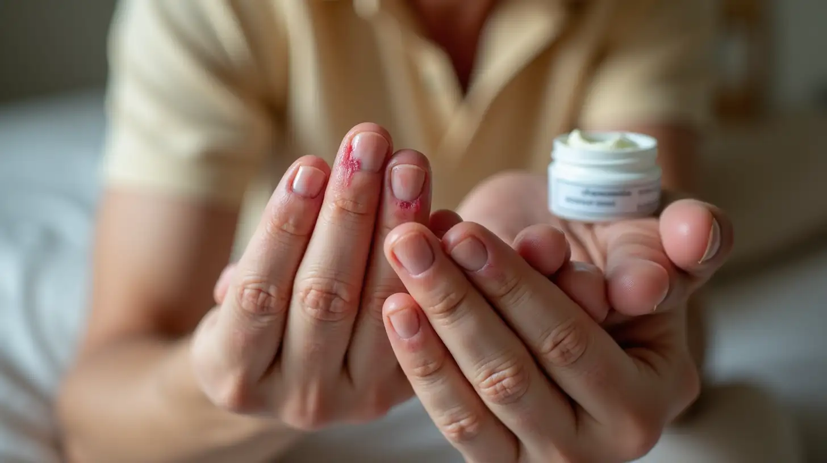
| the white cream jar at (604, 176) width across (centimetres) | 4 |
| camera depth of the white cream jar at (604, 176) (centimetres) | 39 |
